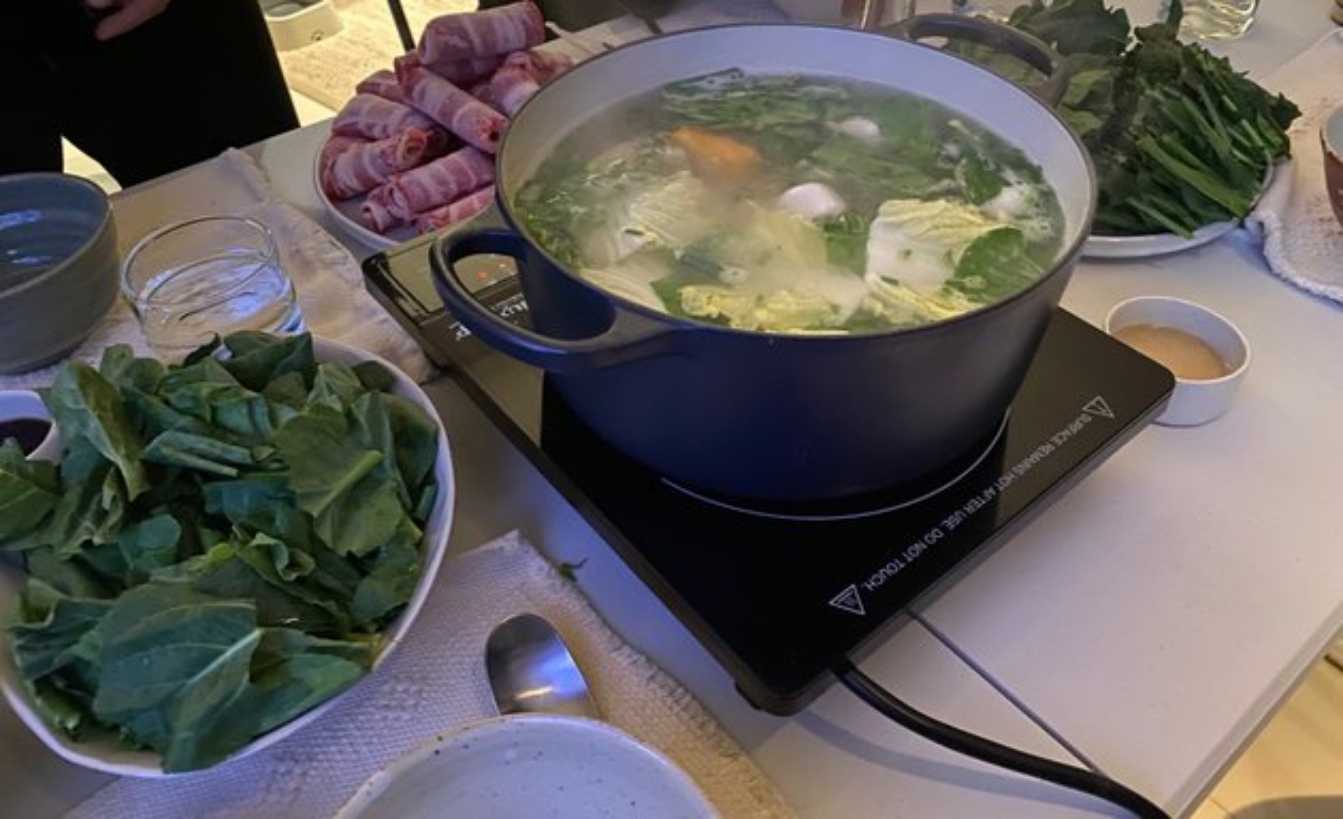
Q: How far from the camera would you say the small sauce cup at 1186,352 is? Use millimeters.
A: 780 millimeters
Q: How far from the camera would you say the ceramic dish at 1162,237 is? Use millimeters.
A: 838 millimeters
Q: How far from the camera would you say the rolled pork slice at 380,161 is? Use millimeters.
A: 858 millimeters
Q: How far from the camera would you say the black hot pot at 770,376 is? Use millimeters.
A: 590 millimeters
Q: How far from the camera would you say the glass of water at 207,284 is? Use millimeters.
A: 795 millimeters
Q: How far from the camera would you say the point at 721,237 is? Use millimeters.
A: 704 millimeters
